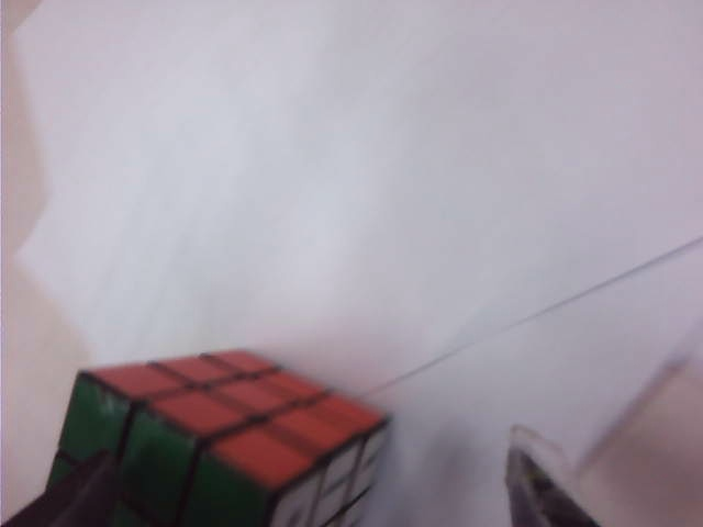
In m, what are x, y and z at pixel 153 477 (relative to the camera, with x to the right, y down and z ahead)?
(-0.041, 0.043, 0.100)

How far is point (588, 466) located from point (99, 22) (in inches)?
9.24

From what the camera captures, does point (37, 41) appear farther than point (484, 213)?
Yes

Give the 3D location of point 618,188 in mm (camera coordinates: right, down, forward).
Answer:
(62, -17, 119)

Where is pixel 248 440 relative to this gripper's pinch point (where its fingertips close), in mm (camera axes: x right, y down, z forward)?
(-13, -1, 7)

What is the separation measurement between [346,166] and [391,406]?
0.072m

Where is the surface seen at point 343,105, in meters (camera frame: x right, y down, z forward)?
(-0.004, -0.048, 0.153)

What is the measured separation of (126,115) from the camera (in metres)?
0.195

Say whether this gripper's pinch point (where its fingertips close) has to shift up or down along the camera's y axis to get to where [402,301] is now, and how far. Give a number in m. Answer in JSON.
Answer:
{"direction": "up", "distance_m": 0.026}

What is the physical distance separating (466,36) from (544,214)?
0.054 metres

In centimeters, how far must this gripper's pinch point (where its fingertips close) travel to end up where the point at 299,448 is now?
1.1

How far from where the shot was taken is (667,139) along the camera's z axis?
115 millimetres

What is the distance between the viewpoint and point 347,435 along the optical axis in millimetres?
120

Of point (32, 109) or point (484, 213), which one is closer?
point (484, 213)

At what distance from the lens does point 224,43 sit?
0.175 meters

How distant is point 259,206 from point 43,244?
11.2 cm

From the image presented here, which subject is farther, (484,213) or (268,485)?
(484,213)

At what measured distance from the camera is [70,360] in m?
0.199

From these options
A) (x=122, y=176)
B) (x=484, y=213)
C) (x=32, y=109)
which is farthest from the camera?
(x=32, y=109)

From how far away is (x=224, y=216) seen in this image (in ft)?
0.559

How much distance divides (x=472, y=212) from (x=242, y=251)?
3.04 inches

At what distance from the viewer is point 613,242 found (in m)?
0.119

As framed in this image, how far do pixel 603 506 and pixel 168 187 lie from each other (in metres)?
0.166

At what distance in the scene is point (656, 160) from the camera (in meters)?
0.116

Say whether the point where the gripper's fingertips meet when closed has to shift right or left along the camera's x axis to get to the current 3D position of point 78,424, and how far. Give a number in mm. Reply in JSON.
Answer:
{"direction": "left", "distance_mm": 53}

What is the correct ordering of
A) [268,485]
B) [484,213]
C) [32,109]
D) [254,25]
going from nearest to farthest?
1. [268,485]
2. [484,213]
3. [254,25]
4. [32,109]

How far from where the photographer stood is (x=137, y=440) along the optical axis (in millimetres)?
103
